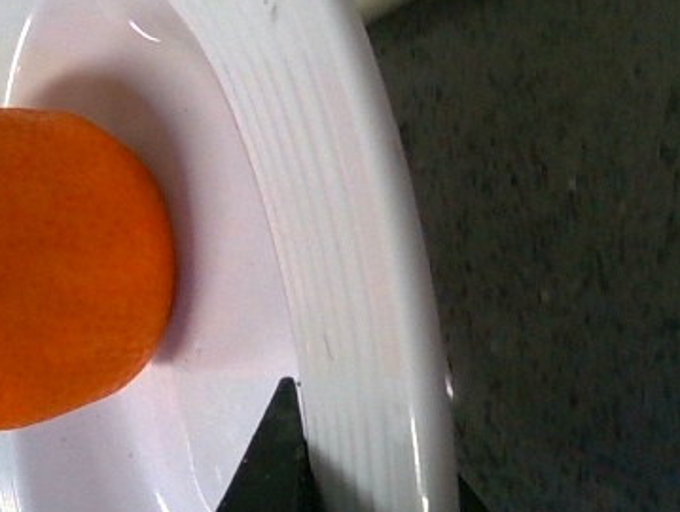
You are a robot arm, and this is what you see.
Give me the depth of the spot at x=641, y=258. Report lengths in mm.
The depth is 158 millimetres.
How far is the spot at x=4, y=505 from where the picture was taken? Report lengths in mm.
Somewhere near 215 millimetres.
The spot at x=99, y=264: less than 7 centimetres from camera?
No
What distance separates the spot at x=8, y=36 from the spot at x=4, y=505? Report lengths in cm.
The distance is about 13.5 centimetres.
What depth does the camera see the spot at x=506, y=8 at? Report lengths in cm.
About 17.6 centimetres.
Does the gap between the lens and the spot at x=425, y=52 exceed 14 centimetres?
Yes
